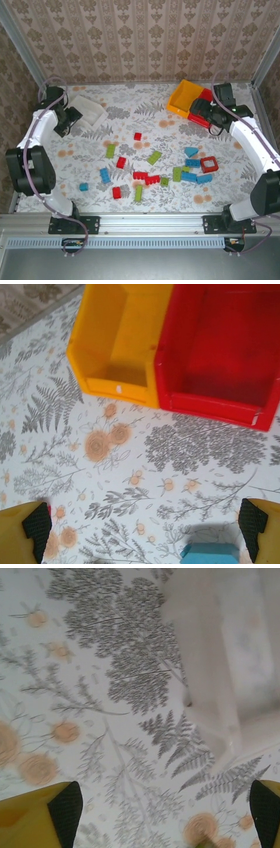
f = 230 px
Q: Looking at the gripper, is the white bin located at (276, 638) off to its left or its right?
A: right
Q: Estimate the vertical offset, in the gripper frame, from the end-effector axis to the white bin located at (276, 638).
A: 0.035 metres up
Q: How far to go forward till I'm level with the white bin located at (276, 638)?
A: 0.174 metres
